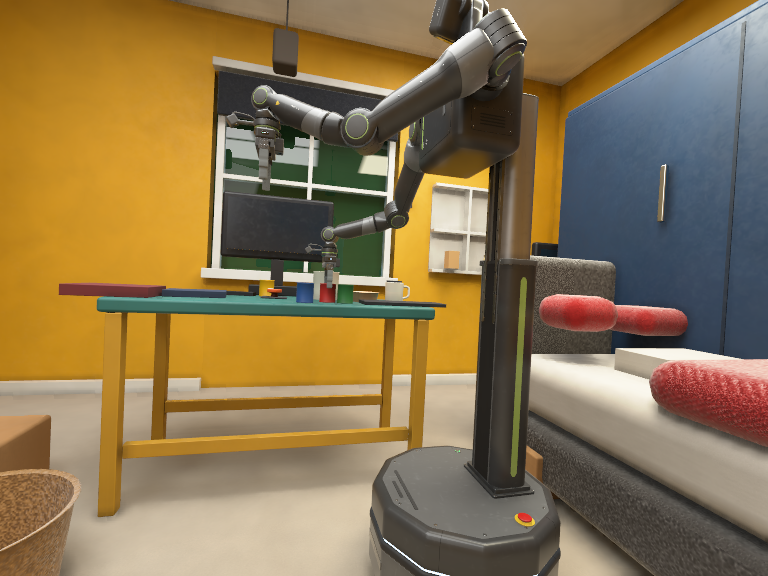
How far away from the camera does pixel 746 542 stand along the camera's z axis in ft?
2.75

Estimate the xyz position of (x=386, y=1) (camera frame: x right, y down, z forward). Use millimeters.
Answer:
(17, -1906, 2418)

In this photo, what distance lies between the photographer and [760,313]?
1.42 m

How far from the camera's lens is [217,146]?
2630 mm

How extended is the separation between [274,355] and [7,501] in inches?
67.99

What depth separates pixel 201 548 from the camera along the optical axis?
110.5 centimetres

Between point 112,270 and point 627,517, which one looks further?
point 112,270

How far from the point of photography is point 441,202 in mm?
3046

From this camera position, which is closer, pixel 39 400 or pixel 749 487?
pixel 749 487

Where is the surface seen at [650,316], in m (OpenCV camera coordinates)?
(1.195, 0.128, 1.630)

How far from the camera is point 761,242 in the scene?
142.1 cm

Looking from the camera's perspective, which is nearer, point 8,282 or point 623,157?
point 623,157

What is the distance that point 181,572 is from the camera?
1013 mm

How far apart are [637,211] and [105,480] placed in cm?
261.8

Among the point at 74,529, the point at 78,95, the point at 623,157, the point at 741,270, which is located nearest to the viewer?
the point at 74,529

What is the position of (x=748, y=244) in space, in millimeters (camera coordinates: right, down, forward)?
(1466, -175, 1462)

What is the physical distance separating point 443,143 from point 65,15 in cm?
297.9

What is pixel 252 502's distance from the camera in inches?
52.80

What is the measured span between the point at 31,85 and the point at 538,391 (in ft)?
11.41

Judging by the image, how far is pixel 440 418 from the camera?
227.6 centimetres

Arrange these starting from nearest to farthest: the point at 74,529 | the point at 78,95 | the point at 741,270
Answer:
the point at 74,529
the point at 741,270
the point at 78,95

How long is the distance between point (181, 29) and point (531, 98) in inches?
105.89

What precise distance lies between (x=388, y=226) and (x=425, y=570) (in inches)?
44.03
